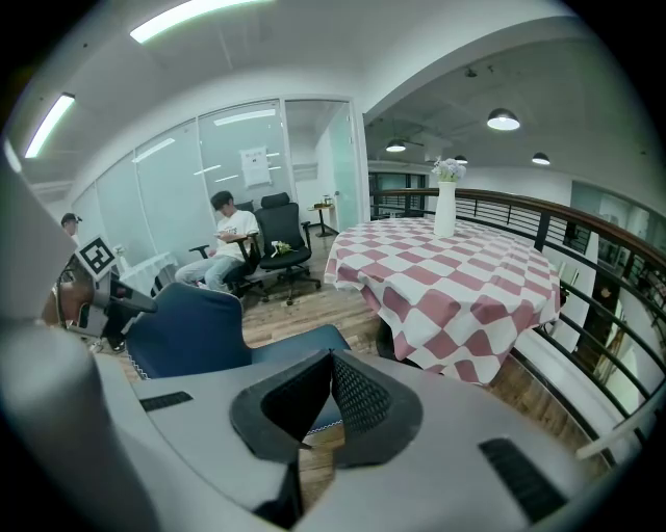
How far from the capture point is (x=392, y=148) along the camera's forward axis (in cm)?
350.3

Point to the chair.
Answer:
(191, 326)

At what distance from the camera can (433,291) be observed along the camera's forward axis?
30.1 centimetres

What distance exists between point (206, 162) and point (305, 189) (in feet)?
10.833

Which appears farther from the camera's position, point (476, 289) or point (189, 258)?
point (189, 258)

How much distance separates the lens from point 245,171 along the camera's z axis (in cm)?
160.2

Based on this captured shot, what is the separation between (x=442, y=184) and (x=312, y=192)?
181.04 inches

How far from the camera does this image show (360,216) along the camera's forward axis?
2300 mm

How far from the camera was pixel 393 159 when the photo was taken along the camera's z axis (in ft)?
14.910

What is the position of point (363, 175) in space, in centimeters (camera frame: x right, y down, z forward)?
(42.5, -139.6, 204.7)

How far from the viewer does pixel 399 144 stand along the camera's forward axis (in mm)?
3387

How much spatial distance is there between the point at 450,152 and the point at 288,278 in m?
6.457

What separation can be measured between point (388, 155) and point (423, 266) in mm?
5704

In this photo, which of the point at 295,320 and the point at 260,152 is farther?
the point at 260,152

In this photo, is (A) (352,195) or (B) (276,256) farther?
(A) (352,195)

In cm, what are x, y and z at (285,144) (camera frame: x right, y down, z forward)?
(-61.0, -159.6, 162.2)

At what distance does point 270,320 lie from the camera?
53.58 inches

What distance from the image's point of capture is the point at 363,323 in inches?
47.40
